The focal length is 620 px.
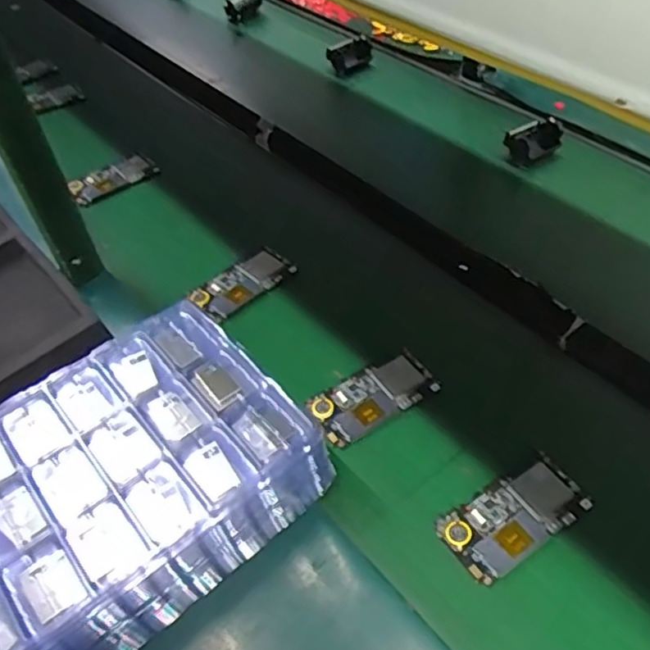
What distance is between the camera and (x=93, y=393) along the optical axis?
53.9cm

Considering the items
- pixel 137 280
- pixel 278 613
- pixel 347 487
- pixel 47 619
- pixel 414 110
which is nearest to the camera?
pixel 47 619

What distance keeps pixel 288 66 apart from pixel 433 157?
12.52 inches

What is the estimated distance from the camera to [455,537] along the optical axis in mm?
488

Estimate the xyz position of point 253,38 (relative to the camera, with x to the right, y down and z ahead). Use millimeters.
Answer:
(-135, -550, 1242)

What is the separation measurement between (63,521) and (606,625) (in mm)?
408

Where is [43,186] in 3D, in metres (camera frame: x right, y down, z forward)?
(-0.278, -0.136, 0.642)

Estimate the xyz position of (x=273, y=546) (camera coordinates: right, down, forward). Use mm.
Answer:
(-42, 183, 500)

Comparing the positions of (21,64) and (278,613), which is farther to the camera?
(21,64)

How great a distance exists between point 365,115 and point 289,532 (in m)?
0.764

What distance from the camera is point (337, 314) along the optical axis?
70.2 cm

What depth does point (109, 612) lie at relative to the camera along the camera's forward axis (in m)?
0.420

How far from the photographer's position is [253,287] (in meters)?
0.728

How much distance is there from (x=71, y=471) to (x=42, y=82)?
0.901 metres

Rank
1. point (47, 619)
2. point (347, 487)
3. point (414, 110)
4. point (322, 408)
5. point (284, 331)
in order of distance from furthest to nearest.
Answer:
point (414, 110), point (284, 331), point (322, 408), point (347, 487), point (47, 619)

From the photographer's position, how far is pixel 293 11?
1.270 metres

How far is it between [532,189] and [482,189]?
0.364 feet

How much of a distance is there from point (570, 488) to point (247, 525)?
0.895 feet

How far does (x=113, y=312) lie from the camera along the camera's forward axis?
0.727 meters

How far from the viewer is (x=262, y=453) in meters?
0.479

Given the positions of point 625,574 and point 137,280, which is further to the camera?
point 137,280

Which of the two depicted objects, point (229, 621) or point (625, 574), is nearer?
point (229, 621)

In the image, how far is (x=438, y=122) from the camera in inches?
39.98
